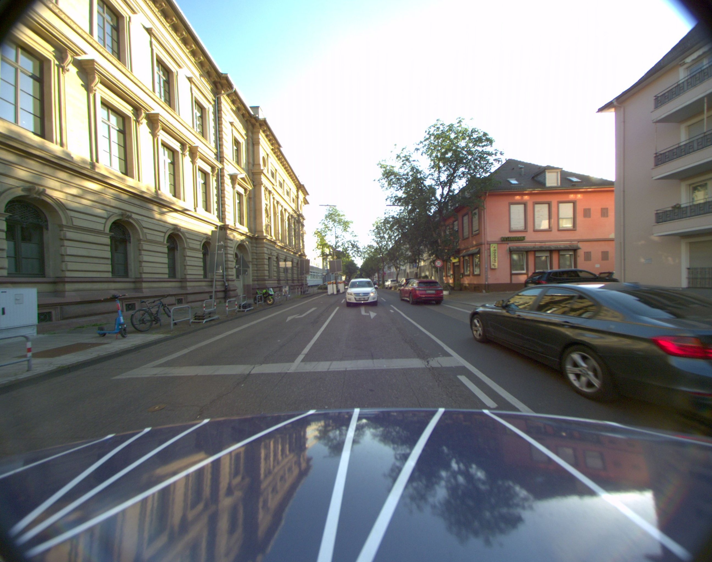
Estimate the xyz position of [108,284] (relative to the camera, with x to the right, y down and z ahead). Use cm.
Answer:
(-994, 1, 999)

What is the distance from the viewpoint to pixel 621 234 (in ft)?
46.9

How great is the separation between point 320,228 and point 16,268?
37499 mm

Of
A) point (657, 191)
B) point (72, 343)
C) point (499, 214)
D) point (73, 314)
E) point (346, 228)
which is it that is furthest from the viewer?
point (346, 228)

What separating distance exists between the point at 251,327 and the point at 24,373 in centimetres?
532

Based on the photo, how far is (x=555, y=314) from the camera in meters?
3.69

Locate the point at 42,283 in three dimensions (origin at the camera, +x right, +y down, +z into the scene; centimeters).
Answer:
(-1031, 0, 819)

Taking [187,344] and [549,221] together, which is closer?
[187,344]

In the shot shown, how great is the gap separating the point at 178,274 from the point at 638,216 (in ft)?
84.2

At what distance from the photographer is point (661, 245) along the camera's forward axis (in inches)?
491

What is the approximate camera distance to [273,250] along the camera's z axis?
2559 centimetres

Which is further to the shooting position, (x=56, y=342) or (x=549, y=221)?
(x=549, y=221)

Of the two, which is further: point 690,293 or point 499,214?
point 499,214

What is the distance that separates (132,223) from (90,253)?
7.81 feet

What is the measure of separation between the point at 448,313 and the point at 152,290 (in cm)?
1425

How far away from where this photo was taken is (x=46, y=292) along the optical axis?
834 centimetres

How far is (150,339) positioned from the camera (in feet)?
24.8

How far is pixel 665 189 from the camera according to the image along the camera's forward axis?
12.2 m

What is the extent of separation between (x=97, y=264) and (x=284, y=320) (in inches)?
291

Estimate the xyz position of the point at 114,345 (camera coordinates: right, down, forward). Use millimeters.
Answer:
(-6619, 1685, 6815)

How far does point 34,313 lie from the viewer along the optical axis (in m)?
7.26

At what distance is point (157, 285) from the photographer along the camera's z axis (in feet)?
41.0

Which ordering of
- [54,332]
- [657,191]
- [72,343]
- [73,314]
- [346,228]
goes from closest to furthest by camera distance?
[72,343] < [54,332] < [73,314] < [657,191] < [346,228]
